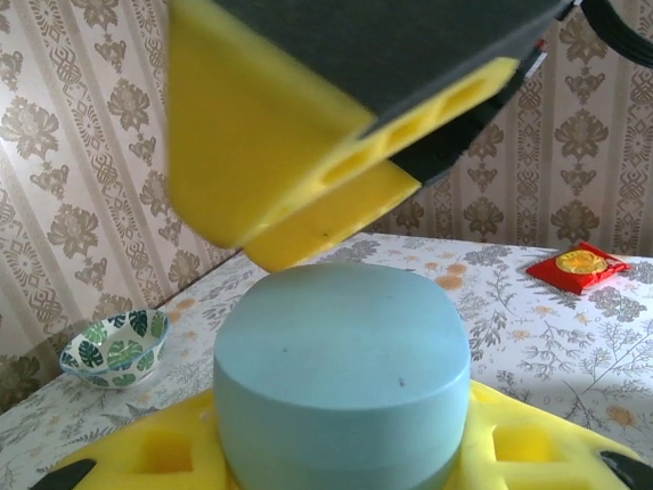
1. Depth reading at the red packet seen at column 579, row 266? Measure in centimeters.
Around 57.0 centimetres.
2. The leaf-print bowl seen at column 115, row 348 or pixel column 349, row 259: which one is farther away from the camera?
Pixel column 349, row 259.
3. Which of the pale-blue charging case seen at column 345, row 391 and pixel column 114, row 382 is at the greater distance from the camera?
Pixel column 114, row 382.
4. At what distance from the camera does pixel column 192, row 342 appear? Measure in centimeters.
Around 59.3 centimetres.
5. Find the distance between pixel column 261, row 247 and the camera. Measure in centimeters.
Around 15.0 centimetres.
6. Pixel column 168, row 413: more than 4.2 centimetres from the lens or not?
Yes.
